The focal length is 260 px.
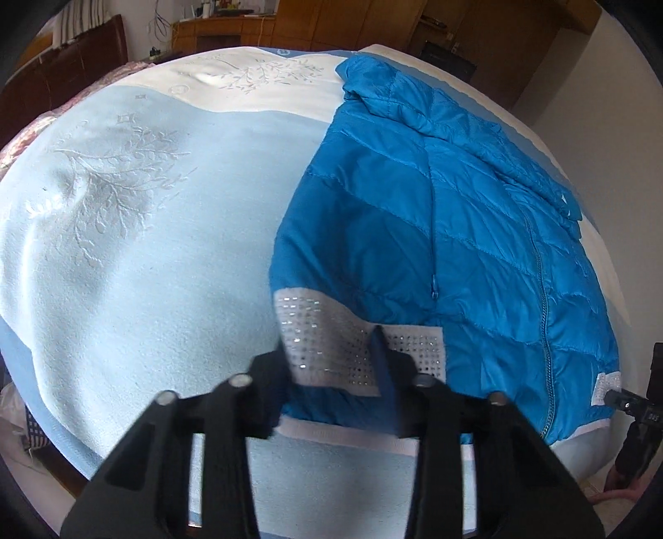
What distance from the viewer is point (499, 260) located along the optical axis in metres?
0.176

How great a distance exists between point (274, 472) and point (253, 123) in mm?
286

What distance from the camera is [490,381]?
0.409ft

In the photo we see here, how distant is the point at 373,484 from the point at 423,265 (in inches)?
5.21

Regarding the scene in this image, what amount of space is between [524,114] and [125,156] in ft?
9.267

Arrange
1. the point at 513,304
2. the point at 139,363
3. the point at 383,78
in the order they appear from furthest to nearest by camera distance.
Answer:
the point at 383,78
the point at 513,304
the point at 139,363

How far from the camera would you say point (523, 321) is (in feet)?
0.506

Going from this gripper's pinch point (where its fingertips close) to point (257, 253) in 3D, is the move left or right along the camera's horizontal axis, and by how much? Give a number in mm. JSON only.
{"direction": "left", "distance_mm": 45}

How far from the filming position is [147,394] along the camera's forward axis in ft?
0.314

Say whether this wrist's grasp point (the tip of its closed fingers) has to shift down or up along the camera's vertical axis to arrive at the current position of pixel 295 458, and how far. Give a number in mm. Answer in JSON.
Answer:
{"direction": "down", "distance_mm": 56}

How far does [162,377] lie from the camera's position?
0.103 meters

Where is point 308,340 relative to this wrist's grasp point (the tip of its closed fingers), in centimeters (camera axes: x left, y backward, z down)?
(0.9, 3.0, -0.8)

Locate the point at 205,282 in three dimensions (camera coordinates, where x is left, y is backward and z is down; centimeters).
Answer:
(7.2, -13.6, 0.6)

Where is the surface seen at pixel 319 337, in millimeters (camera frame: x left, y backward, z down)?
(5, -103, 26)

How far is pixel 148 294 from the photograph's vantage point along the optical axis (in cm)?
12.2

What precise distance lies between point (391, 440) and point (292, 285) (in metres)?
0.092

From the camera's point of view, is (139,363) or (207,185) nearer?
(139,363)

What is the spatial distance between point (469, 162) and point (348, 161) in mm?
166

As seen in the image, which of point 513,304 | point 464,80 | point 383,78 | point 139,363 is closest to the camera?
point 139,363

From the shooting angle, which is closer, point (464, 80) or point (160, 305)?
point (160, 305)

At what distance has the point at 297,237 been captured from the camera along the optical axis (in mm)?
130

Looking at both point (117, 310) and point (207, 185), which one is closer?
point (117, 310)

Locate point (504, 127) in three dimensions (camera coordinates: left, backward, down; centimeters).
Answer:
(-50.8, -54.6, -42.6)

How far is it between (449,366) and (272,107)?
1.001 ft

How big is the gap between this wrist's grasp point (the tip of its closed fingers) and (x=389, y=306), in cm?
3.5

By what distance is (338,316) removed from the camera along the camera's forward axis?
4.51 inches

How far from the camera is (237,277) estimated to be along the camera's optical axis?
142 millimetres
